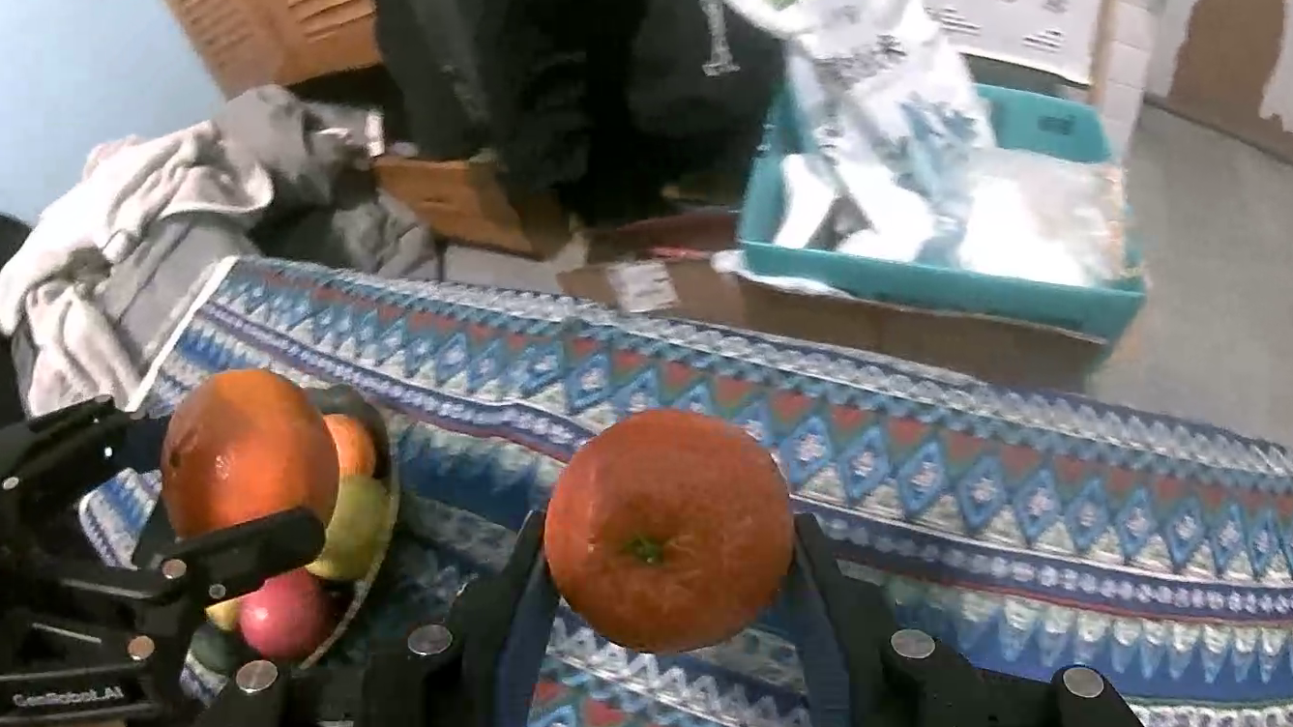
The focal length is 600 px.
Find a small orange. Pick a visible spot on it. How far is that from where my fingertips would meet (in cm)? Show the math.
Where the fingertips would meet: pixel (674, 545), depth ~ 12.9 cm
Small orange: pixel (666, 530), depth ~ 9.0 cm
Forward = object depth - fingertip depth = 9.0 - 12.9 = -3.9 cm
Right of the fingertips ~ -0.1 cm
Down from the fingertips ~ -1.3 cm
Total distance = sqrt(forward**2 + right**2 + down**2) = sqrt((-3.9)**2 + (-0.1)**2 + (-1.3)**2) = 4.1 cm
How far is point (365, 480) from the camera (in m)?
0.341
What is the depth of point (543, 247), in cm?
98.4
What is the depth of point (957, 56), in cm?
46.7
